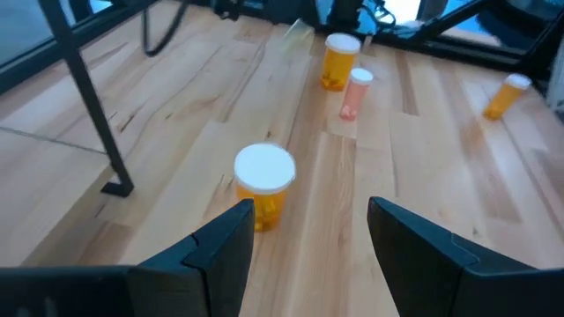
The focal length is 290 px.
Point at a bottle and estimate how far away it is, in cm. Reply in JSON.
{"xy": [263, 180], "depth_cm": 20.1}
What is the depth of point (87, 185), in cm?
20.2
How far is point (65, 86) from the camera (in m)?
0.342
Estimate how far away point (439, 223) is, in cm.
27.7
